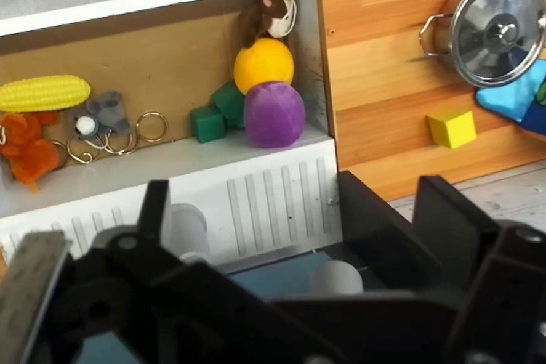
Can you estimate how wide the purple plush toy @ <274, 113> actually is?
a: 3.1 cm b: 1.6 cm c: 5.9 cm
c
